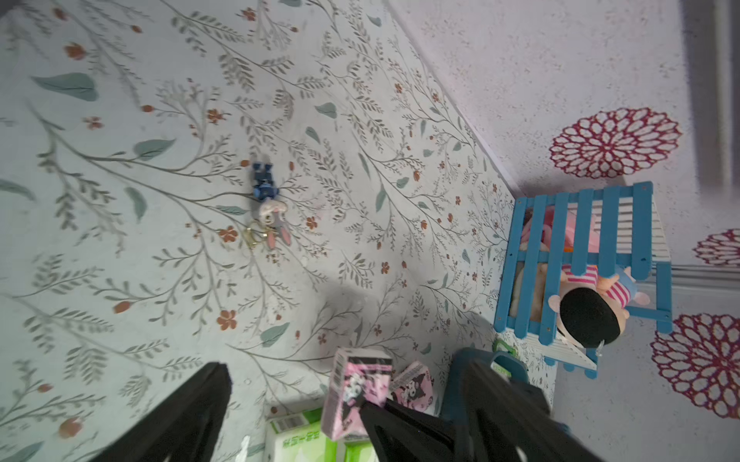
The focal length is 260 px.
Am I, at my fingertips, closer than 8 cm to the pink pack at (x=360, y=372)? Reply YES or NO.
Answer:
NO.
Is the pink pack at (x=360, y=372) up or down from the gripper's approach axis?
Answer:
Down.
